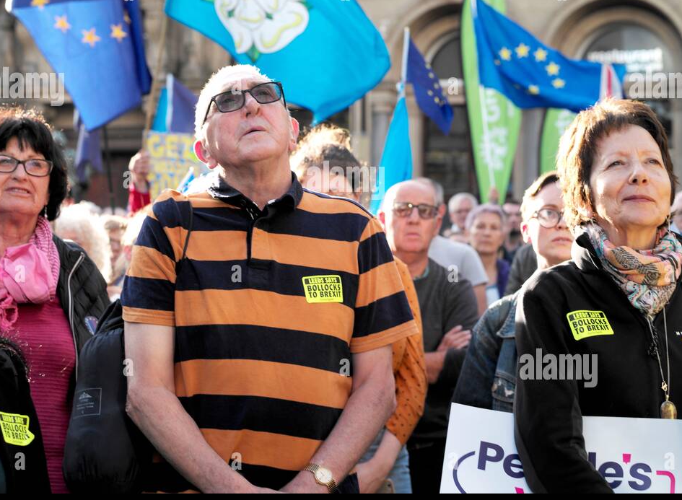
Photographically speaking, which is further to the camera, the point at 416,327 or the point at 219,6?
the point at 219,6

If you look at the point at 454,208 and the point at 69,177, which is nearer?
the point at 69,177

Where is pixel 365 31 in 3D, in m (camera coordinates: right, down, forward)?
(0.15, -1.37, 6.70)

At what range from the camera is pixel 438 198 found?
585 cm

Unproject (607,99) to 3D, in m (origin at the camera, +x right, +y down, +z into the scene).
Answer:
(0.85, -0.48, 3.39)

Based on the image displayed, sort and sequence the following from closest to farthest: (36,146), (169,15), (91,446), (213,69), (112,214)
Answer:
(91,446) → (36,146) → (169,15) → (112,214) → (213,69)

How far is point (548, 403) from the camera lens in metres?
3.02

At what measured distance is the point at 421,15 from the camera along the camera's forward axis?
21.1m

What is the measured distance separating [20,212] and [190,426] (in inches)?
56.6

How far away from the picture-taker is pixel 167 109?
41.3ft

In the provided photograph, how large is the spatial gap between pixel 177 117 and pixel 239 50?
6034 millimetres

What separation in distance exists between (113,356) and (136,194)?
228 inches

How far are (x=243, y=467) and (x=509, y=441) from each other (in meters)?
0.80

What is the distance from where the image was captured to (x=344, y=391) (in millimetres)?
3176

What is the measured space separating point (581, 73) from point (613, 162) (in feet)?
26.8

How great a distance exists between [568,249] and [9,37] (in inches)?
886

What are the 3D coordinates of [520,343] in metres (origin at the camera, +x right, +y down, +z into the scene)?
(0.52, 0.27, 3.13)

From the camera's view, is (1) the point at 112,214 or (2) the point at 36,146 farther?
(1) the point at 112,214

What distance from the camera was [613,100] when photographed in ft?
11.2

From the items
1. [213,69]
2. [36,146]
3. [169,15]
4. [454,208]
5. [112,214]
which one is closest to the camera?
[36,146]

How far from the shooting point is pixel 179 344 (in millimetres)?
3066

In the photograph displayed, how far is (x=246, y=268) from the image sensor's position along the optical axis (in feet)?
10.1

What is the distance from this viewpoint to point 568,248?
4.10m
